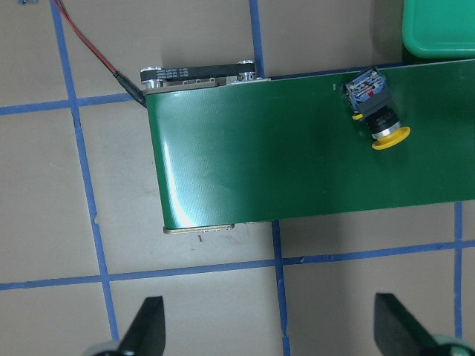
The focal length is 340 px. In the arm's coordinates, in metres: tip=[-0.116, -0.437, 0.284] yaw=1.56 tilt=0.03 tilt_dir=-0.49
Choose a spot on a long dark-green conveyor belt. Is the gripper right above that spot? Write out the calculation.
Long dark-green conveyor belt: at (263, 151)
Spot straight below the gripper: (254, 204)
Error right in the picture ≈ 0.010 m
Error up in the picture ≈ 0.058 m
Picture right, in the arm's axes = (cos(yaw), sin(yaw)) = (cos(1.56), sin(1.56)) = (0.011, 1.000)
Picture up, in the arm's axes = (-sin(yaw), cos(yaw)) = (-1.000, 0.011)
Move = error right * picture right + error up * picture up = 0.010 * (0.011, 1.000) + 0.058 * (-1.000, 0.011) = (-0.058, 0.011) m
Target = tip + move = (-0.116, -0.437) + (-0.058, 0.011) = (-0.174, -0.426) m
Distance to move = sqrt((-0.058)^2 + 0.011^2) = 0.059 m
Lined up (within 0.02 m)? 0.059 >= 0.02, so no
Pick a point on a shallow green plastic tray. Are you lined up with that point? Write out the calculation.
Shallow green plastic tray: at (438, 26)
Spot straight below the gripper: (254, 204)
Error right in the picture ≈ 0.223 m
Error up in the picture ≈ 0.199 m
Picture right, in the arm's axes = (cos(yaw), sin(yaw)) = (cos(1.56), sin(1.56)) = (0.011, 1.000)
Picture up, in the arm's axes = (-sin(yaw), cos(yaw)) = (-1.000, 0.011)
Move = error right * picture right + error up * picture up = 0.223 * (0.011, 1.000) + 0.199 * (-1.000, 0.011) = (-0.197, 0.225) m
Target = tip + move = (-0.116, -0.437) + (-0.197, 0.225) = (-0.313, -0.212) m
Distance to move = sqrt((-0.197)^2 + 0.225^2) = 0.299 m
Lined up (within 0.02 m)? 0.299 >= 0.02, so no
